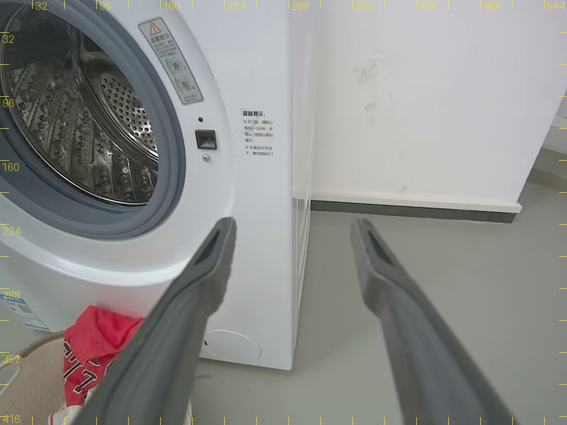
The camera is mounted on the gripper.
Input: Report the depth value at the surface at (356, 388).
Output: The camera sees the surface at (356, 388) at a depth of 0.556 meters.
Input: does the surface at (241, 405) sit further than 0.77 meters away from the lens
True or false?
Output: False.
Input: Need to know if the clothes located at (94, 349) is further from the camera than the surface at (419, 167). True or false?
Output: False.
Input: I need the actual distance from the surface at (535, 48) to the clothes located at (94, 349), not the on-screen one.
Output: The vector from the surface at (535, 48) to the clothes located at (94, 349) has a length of 1.134 meters.
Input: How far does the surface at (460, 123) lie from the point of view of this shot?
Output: The surface at (460, 123) is at a depth of 0.811 meters.
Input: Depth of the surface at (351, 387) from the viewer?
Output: The depth of the surface at (351, 387) is 0.556 meters.
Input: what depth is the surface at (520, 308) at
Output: The camera is separated from the surface at (520, 308) by 0.685 meters.
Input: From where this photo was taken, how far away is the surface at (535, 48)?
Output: The surface at (535, 48) has a depth from the camera of 0.679 meters.
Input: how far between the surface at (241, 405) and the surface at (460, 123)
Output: The distance separating the surface at (241, 405) and the surface at (460, 123) is roughly 0.897 meters.
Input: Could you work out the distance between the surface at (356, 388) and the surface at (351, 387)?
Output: Measured point to point, the surface at (356, 388) and the surface at (351, 387) are 0.009 meters apart.
